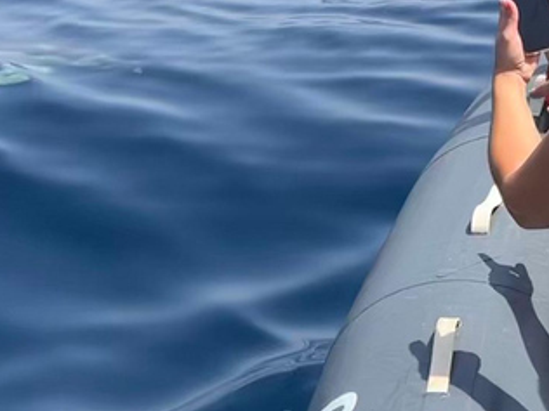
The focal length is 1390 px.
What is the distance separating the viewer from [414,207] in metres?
4.45

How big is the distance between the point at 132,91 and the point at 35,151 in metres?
0.94

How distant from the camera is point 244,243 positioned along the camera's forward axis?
575 centimetres

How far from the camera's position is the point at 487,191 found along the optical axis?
14.0 feet

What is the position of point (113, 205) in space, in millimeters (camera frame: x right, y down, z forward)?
(-696, -1, 6099)

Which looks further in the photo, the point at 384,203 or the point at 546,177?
the point at 384,203

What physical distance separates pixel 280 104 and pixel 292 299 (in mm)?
2044

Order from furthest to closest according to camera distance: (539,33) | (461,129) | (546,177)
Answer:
1. (461,129)
2. (539,33)
3. (546,177)

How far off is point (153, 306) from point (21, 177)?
1399mm

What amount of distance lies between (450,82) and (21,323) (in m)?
3.10

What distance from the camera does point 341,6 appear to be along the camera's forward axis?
8910 mm

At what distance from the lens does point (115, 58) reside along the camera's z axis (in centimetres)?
804

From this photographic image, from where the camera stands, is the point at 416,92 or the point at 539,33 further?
the point at 416,92

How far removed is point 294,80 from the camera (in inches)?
296

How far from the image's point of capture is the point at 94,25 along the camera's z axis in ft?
28.8

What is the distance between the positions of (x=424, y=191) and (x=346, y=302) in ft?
2.99

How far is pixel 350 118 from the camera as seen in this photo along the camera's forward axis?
6930 millimetres

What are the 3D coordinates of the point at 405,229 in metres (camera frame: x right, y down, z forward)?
(0.41, 0.08, 4.31)

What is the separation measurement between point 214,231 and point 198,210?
0.21 metres

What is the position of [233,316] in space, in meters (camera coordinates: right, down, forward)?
(-0.15, 0.41, 5.20)

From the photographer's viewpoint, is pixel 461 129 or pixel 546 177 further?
pixel 461 129

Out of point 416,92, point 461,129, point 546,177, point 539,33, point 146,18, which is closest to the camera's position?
point 546,177

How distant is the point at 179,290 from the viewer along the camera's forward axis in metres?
5.42
